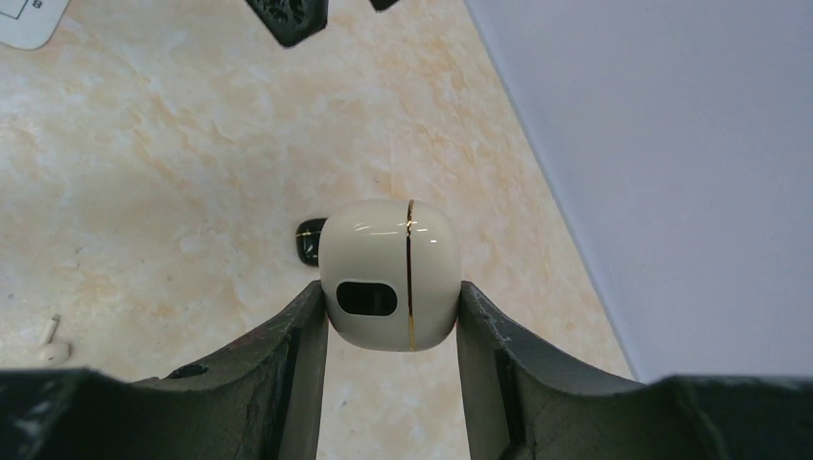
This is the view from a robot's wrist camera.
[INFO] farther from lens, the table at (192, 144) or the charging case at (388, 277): the table
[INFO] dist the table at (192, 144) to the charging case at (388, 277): 30.5 centimetres
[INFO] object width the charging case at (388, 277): 4.2 centimetres
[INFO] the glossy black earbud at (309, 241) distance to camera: 36.8 centimetres
